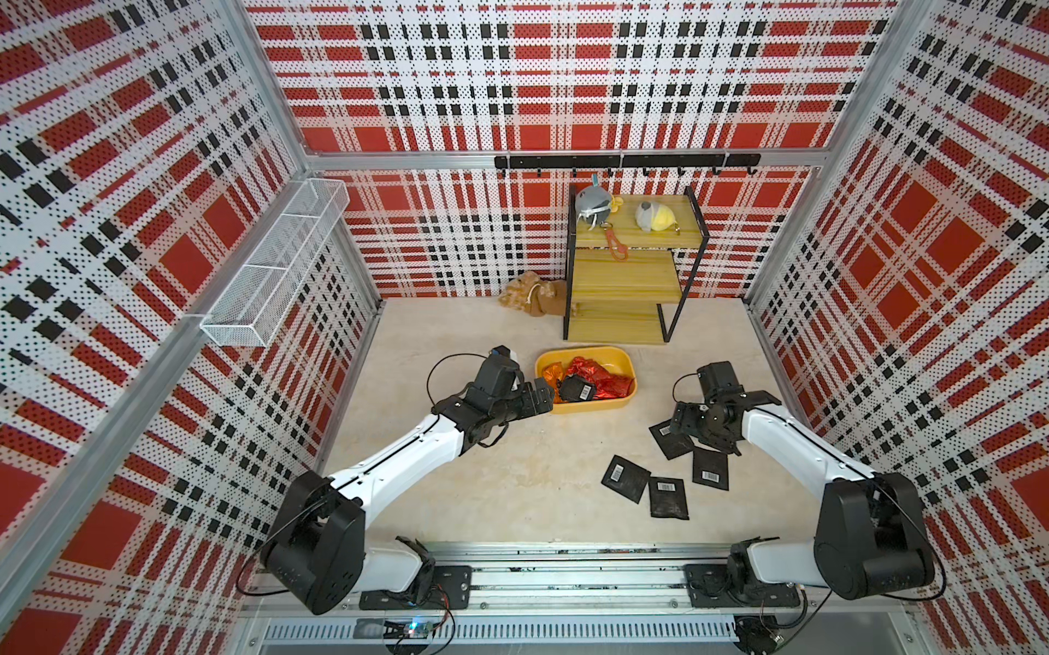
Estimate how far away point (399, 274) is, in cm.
122.8
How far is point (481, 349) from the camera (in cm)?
112.9
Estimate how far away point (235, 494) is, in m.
0.723
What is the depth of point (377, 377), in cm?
106.6
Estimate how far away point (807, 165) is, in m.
0.939
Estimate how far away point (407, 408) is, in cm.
101.1
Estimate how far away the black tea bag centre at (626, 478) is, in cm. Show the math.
Actual size ≈ 9.2 cm
Edges: (606, 468), (645, 487)
Size in the image = √((645 − 606)² + (487 − 468)²) = 43 px
Focal length ≈ 400 px
Distance from the camera = focal length × actual size / size in the image = 400 × 9.2 / 43 = 85.6 cm
